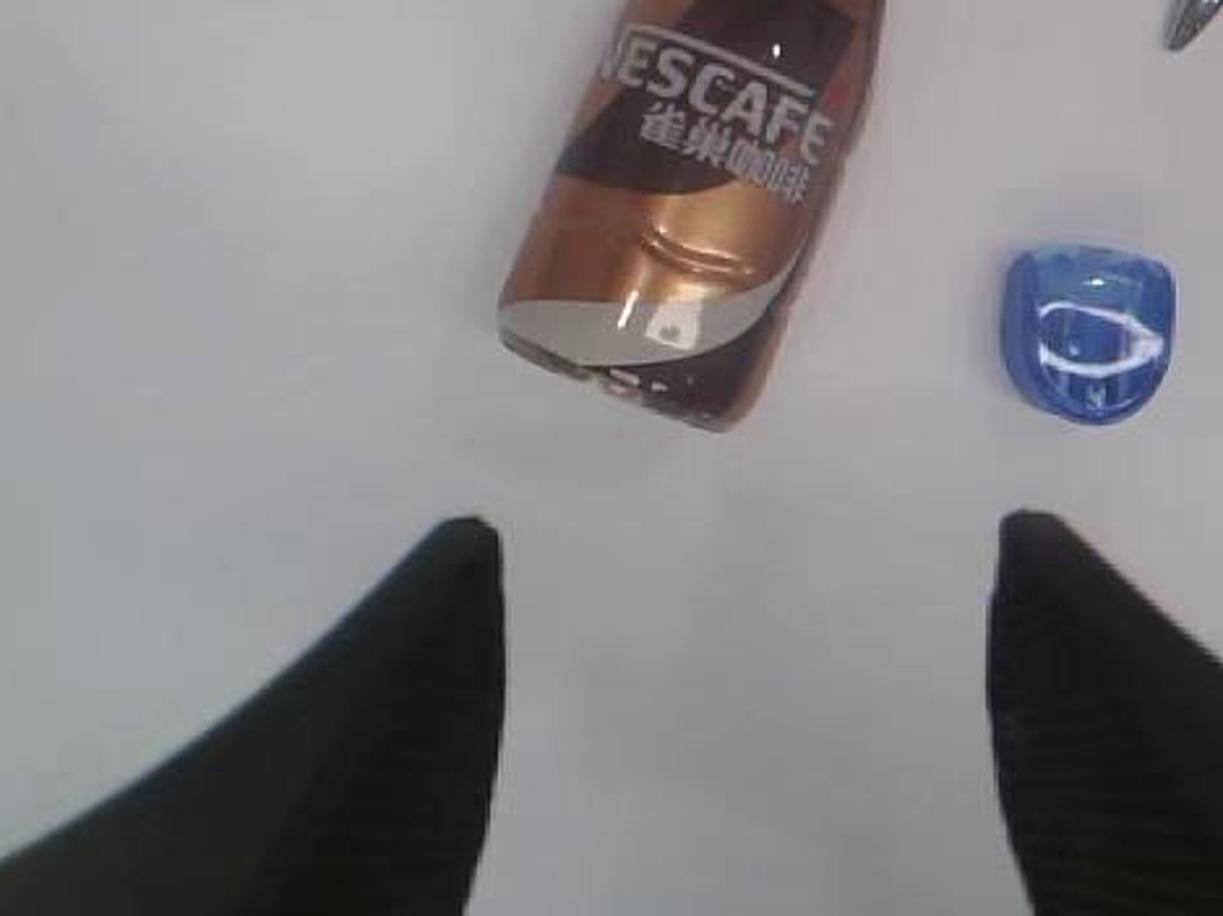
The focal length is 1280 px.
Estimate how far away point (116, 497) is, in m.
0.289
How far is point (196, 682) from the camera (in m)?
0.292
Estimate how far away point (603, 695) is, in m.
0.302
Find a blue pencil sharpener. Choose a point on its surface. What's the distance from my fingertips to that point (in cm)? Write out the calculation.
Where the fingertips would meet: pixel (750, 607), depth ≈ 12.0 cm
Blue pencil sharpener: pixel (1086, 311), depth ≈ 29.2 cm
Ahead = object depth - fingertip depth = 29.2 - 12.0 = 17.2 cm
Right of the fingertips ≈ 7.9 cm
Down from the fingertips ≈ -2.2 cm
Straight-line distance = sqrt(ahead^2 + right^2 + down^2) = sqrt(17.2^2 + 7.9^2 + (-2.2)^2) = 19.1 cm
